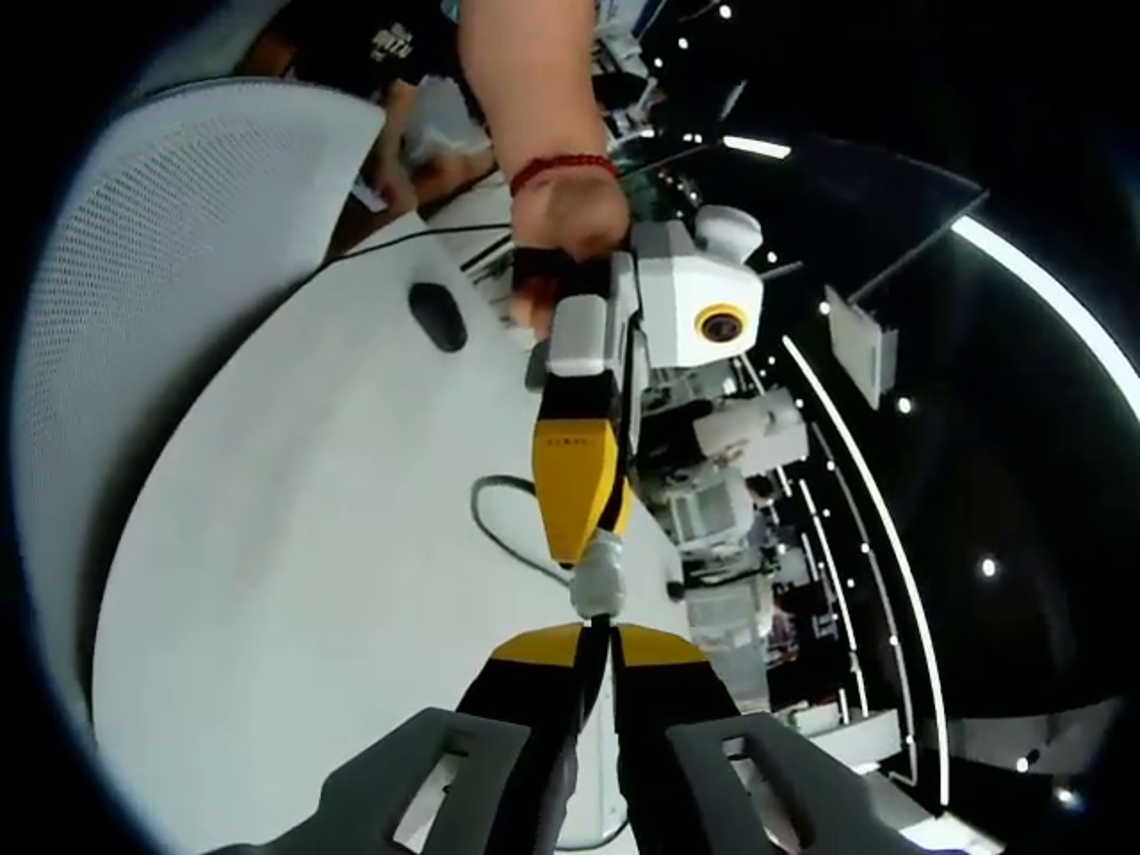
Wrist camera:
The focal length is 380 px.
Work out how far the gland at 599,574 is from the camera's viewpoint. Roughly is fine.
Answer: Approx. 5 inches.
